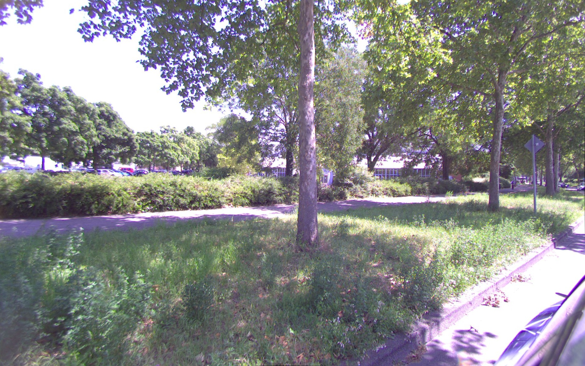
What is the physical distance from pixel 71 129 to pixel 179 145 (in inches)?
1568

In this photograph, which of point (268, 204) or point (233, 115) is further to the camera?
point (233, 115)

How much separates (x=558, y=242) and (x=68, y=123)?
1333 inches

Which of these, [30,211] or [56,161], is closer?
[30,211]

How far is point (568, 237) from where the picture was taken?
26.9ft

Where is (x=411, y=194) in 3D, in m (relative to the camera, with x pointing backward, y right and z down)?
(-23.53, 9.56, 1.13)

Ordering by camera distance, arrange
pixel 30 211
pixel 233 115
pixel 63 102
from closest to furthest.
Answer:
pixel 30 211 → pixel 233 115 → pixel 63 102

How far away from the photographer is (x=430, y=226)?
26.1ft

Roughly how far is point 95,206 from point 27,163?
38926 mm

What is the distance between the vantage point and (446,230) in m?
7.44

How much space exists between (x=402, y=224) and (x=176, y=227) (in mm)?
6097

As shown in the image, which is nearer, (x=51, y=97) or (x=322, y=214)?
(x=322, y=214)

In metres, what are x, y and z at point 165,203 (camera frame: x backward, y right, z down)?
(-11.03, -4.49, 0.86)

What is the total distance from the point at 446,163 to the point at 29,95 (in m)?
44.3

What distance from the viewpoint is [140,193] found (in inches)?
432

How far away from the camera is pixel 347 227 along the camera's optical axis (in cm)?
755

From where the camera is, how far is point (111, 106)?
3826cm

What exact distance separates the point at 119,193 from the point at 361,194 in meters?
13.7

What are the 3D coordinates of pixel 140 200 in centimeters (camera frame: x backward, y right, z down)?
(-1080, -528, 72)

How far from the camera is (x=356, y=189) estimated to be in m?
19.3

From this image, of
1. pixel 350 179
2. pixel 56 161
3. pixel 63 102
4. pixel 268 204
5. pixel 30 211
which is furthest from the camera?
pixel 56 161

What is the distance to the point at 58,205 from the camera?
30.2ft

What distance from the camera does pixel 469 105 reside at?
15918mm
